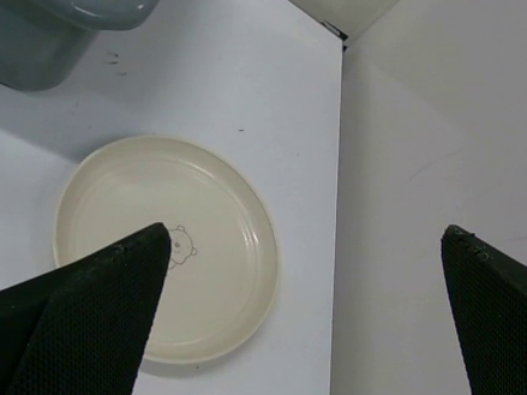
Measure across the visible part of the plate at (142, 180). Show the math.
Real span: about 20.6 cm
Opposite edges: (89, 157), (255, 332)
Apparent span = sqrt((255 - 89)^2 + (332 - 157)^2) = 241 px
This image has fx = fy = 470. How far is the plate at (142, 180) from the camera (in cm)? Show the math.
Depth = focal length * real span / apparent span = 470 * 20.6 / 241 = 40.2 cm
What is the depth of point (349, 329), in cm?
49.6
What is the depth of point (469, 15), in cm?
56.6
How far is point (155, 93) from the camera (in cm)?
47.4
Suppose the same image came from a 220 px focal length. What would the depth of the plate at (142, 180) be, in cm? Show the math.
Depth = focal length * real span / apparent span = 220 * 20.6 / 241 = 18.8 cm
